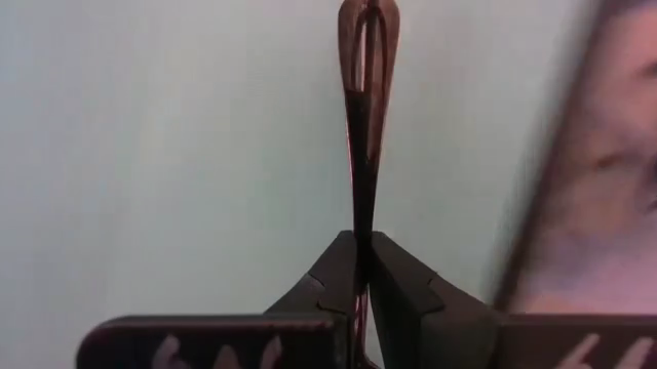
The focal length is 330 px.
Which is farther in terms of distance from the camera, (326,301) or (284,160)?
(284,160)

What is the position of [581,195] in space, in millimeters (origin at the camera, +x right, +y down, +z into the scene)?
(99, 3, 130)

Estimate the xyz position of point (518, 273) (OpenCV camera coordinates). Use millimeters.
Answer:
(77, 35, 135)

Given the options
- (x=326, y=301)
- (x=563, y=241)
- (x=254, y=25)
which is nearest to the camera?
(x=326, y=301)

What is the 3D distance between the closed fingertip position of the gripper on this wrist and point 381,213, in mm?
20

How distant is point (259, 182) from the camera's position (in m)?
0.12

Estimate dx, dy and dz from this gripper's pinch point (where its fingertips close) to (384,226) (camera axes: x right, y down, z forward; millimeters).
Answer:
(10, -5, 16)

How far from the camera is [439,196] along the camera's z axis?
0.412ft

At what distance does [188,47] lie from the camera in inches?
4.28

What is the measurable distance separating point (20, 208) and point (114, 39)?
0.220ft

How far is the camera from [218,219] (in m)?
0.12

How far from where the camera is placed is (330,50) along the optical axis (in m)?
0.11

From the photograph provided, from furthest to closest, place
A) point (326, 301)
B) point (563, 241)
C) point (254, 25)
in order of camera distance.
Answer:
1. point (563, 241)
2. point (254, 25)
3. point (326, 301)

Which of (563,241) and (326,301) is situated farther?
(563,241)

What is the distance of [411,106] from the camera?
0.12 meters

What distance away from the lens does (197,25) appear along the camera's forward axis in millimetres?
108

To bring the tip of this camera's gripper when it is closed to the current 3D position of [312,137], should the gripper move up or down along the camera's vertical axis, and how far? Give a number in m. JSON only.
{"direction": "up", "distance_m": 0.037}

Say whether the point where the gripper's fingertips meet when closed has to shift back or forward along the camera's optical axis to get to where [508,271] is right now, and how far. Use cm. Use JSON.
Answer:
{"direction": "forward", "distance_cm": 2.5}

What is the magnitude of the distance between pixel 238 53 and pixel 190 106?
2.4cm

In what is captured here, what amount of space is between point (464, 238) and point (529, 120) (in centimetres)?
5.0

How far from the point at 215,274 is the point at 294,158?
53mm

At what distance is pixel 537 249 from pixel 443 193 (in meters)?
0.05

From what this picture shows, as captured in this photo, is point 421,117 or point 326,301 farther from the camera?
point 421,117

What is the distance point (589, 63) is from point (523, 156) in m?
0.04

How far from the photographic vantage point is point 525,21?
116 mm

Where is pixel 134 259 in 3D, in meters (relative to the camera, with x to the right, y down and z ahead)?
(-0.072, 0.026, 0.121)

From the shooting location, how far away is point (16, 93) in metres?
0.11
